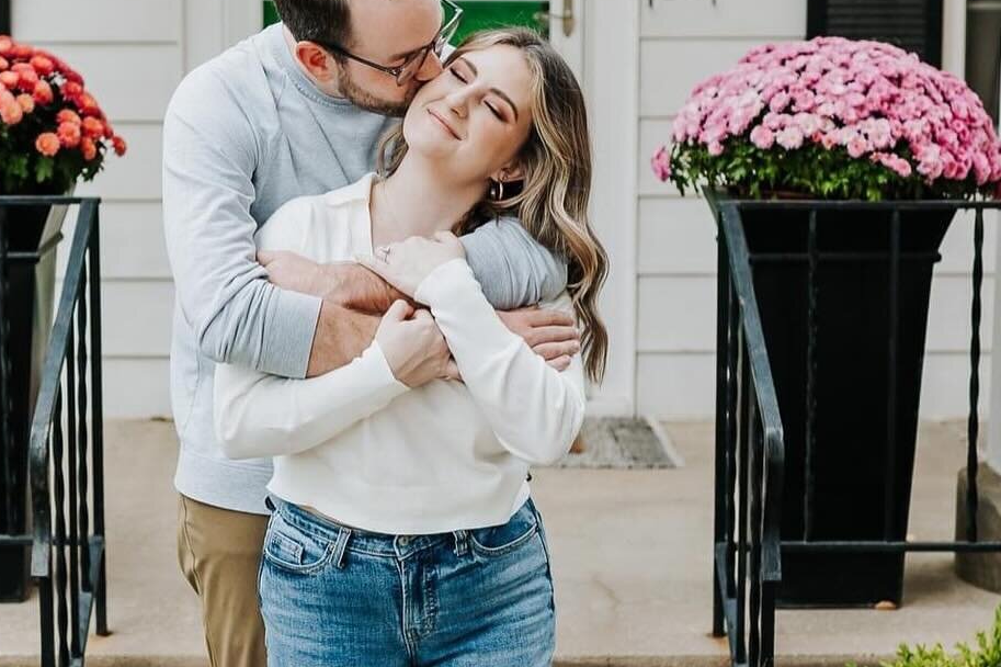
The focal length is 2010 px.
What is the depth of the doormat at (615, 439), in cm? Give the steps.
Edges: (564, 461), (680, 461)
True size ≈ 30.5 cm
Size in the image = 680 - 564 = 116 px
Depth = focal length · true size / size in the image = 2010 · 30.5 / 116 = 528.5 cm
